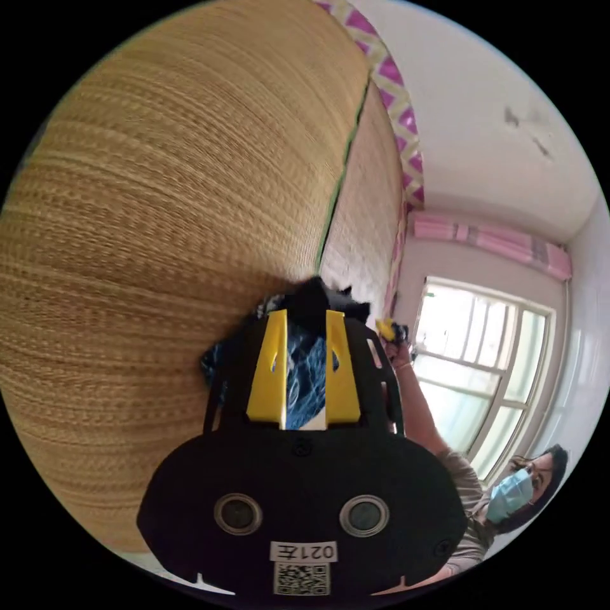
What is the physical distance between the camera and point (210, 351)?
0.696 ft

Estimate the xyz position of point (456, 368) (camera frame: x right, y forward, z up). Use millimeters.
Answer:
(1661, 1527, -636)

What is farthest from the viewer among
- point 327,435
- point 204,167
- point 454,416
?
point 454,416

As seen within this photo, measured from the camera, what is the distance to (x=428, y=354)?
67.11 inches

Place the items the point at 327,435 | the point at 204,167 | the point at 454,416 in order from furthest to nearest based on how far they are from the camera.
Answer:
the point at 454,416 > the point at 204,167 > the point at 327,435

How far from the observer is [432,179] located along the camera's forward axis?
123.1 centimetres

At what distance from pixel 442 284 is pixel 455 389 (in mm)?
1202

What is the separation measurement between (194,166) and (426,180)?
2.098m

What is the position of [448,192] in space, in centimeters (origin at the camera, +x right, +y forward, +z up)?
(147.1, 126.5, 122.4)

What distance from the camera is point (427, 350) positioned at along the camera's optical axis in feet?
5.653

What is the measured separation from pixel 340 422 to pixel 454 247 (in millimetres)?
2302

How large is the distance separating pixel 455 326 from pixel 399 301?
2.408 ft

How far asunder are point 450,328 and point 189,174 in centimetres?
231.1

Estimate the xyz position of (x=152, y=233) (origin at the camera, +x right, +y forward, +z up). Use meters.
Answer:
(-0.151, 0.127, 0.076)

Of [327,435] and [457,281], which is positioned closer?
[327,435]

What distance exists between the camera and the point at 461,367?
149.5cm

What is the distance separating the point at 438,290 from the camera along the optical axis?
1.687m

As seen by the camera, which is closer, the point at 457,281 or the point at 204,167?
the point at 204,167

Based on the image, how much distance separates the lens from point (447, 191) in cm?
126.2

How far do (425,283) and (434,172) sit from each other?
1.166 m

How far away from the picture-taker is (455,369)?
5.018 feet

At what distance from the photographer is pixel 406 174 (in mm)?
1319
